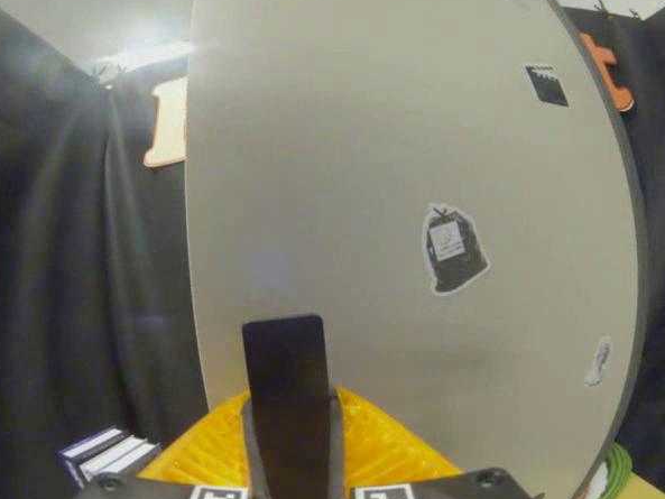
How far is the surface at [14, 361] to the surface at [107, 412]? It's about 30.0 centimetres.
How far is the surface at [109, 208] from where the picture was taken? About 84.1 centimetres.
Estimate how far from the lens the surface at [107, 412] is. I'd say 67.8 centimetres.
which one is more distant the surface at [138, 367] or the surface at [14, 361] The surface at [138, 367], by depth.
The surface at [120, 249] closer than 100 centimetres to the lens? Yes
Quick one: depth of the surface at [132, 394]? I'd say 75.3 centimetres.
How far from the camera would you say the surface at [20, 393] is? Around 45.4 centimetres.
